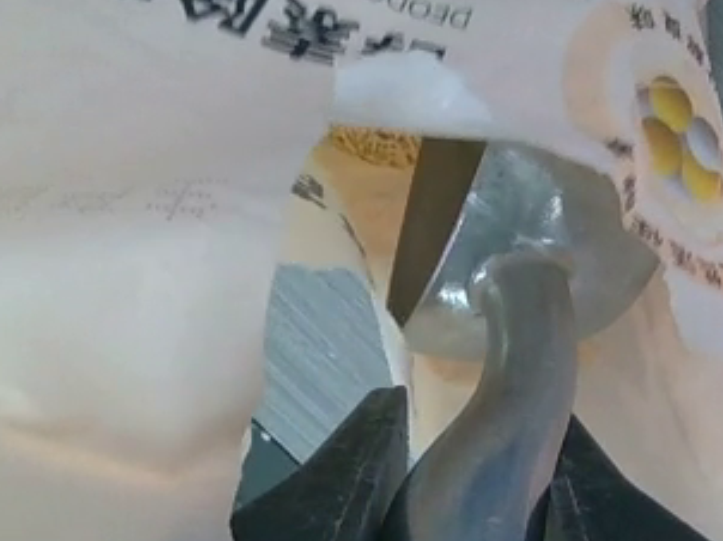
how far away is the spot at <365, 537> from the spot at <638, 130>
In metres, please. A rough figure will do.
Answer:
0.08 metres.
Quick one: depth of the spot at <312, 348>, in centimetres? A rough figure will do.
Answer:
41 centimetres.
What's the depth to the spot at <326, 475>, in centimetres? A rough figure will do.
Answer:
11 centimetres.
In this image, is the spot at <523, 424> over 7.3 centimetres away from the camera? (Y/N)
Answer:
Y.
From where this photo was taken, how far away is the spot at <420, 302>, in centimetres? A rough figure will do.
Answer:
16 centimetres.
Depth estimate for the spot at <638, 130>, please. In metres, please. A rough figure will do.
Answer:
0.15 metres.
